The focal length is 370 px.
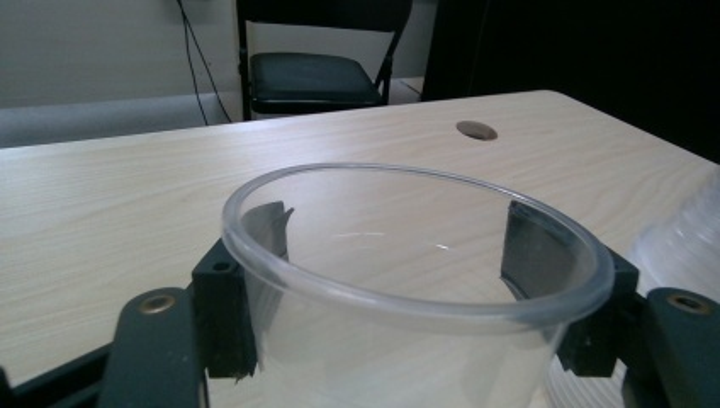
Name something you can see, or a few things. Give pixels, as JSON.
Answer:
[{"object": "clear plastic cup", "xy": [408, 296]}]

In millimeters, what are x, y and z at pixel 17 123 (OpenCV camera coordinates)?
(-978, -232, 1046)

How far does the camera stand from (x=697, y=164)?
436 millimetres

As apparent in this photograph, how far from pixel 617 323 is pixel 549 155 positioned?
14.61 inches

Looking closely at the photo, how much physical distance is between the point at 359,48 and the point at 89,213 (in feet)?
4.492

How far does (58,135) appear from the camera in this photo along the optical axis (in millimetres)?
1038

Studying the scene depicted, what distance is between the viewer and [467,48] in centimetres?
138.7

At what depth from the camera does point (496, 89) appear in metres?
1.374

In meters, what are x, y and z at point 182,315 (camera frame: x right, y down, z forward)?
(-0.031, 0.019, 0.064)

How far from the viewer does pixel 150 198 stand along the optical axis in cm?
26.8

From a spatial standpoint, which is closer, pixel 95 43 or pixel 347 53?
pixel 95 43

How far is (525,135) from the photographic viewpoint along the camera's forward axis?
0.439 meters

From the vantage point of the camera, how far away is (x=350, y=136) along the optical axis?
381 mm

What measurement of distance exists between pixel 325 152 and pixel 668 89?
0.965 m

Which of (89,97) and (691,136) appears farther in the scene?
(89,97)

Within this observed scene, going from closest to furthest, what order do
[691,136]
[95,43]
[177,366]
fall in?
[177,366]
[691,136]
[95,43]

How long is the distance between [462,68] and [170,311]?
1535mm

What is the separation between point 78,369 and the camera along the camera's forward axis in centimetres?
6.2
